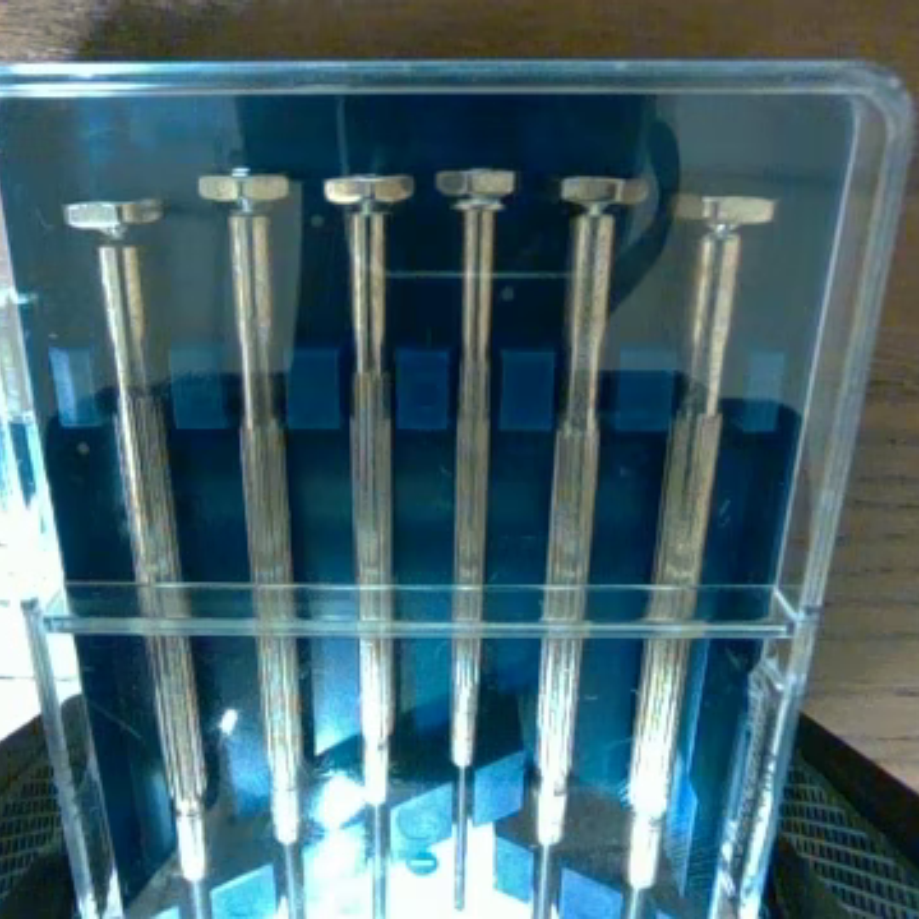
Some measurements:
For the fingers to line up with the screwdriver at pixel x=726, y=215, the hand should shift 2.5 centimetres right.
